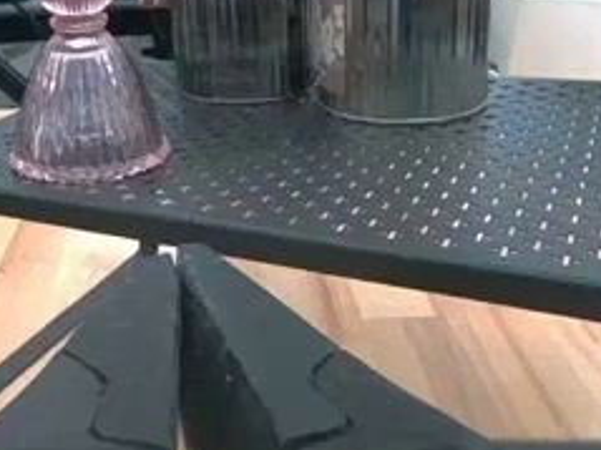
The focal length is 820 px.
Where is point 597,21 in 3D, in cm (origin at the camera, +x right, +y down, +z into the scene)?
(20.1, -14.4, 62.1)

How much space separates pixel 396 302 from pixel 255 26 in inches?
7.69

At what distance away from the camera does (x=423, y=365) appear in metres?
0.454

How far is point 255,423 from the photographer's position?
0.072 meters

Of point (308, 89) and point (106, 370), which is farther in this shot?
point (308, 89)

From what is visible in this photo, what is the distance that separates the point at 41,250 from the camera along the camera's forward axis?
0.570 metres

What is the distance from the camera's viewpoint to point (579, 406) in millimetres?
430

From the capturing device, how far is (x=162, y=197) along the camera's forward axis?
300 mm

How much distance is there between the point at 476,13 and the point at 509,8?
303 millimetres

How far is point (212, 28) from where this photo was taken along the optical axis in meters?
0.402

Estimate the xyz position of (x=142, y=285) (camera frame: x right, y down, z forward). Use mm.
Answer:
(-17, 7, 90)

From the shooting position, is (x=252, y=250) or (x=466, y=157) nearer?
(x=252, y=250)

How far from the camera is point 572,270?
25.0cm

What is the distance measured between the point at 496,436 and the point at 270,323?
1.127ft

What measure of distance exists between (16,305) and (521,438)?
0.289 metres

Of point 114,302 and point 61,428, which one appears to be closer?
point 61,428

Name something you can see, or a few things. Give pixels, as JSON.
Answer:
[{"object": "pinkish glass holder", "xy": [86, 61]}]

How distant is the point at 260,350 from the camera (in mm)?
78
